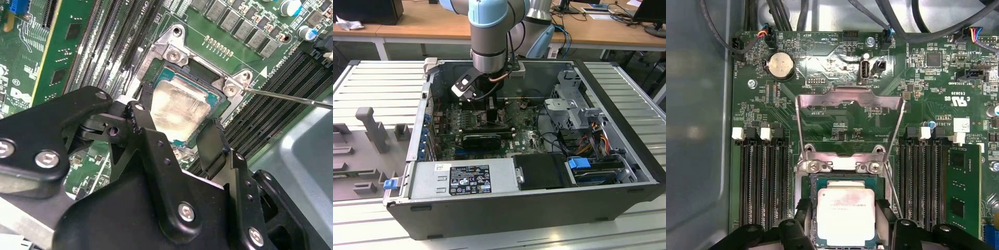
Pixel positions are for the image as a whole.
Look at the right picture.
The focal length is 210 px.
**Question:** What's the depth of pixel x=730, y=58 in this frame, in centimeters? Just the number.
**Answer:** 16.3

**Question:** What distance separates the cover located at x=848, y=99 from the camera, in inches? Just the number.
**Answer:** 6.4

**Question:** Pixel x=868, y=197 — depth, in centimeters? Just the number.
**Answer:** 15.5

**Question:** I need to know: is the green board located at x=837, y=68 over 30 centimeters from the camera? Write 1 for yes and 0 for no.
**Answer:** 0

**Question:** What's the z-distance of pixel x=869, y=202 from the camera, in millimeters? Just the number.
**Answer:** 154

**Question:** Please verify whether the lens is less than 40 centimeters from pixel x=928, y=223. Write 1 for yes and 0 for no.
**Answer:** 1

